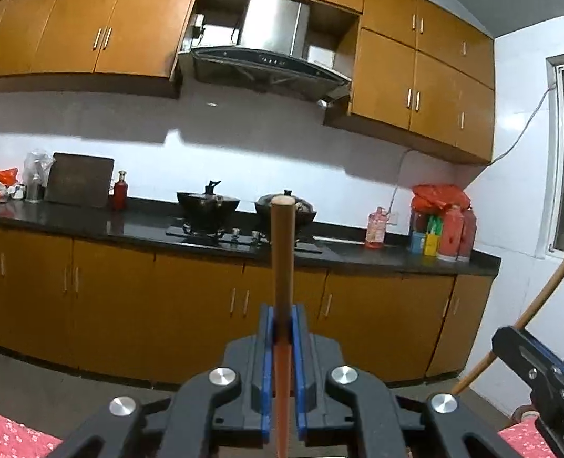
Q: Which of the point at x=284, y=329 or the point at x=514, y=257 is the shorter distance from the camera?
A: the point at x=284, y=329
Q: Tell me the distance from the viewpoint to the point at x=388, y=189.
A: ~2.08 m
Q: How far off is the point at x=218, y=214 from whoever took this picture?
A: ~1.51 m
